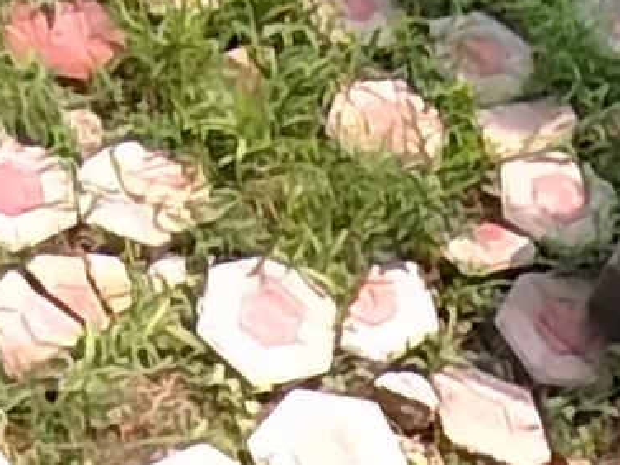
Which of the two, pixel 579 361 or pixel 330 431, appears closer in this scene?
pixel 330 431

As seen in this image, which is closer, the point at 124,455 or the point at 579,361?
the point at 124,455

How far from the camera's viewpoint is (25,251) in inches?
68.11

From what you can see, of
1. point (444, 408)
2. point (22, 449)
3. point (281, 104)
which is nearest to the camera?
point (22, 449)

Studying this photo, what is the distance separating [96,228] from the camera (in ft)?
5.838

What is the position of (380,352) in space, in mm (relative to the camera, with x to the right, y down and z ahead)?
(100, 172, 1778)

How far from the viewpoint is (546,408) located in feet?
5.811

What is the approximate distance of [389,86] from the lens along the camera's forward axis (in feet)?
6.623

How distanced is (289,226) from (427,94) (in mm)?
375

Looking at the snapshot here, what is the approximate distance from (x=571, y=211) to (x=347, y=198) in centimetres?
37.4

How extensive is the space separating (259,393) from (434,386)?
9.99 inches

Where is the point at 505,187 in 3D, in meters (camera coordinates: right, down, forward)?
(0.310, -0.072, 1.970)

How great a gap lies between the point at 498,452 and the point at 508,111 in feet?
1.992

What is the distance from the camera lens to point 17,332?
165.3cm

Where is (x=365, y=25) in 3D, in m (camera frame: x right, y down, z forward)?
(0.092, -0.347, 2.064)

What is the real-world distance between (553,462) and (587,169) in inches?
20.16

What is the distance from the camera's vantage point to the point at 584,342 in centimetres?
184.3

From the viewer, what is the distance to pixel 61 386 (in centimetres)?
163.4

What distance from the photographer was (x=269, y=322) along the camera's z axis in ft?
5.761

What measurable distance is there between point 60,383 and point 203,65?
59.6cm

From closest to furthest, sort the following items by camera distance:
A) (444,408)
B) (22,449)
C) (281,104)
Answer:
1. (22,449)
2. (444,408)
3. (281,104)

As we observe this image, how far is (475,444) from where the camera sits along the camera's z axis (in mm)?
1716

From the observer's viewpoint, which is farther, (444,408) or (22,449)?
(444,408)
